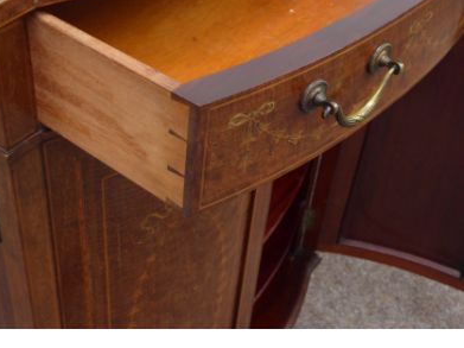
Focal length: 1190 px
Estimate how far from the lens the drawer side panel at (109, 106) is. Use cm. Roughly 108.8 cm
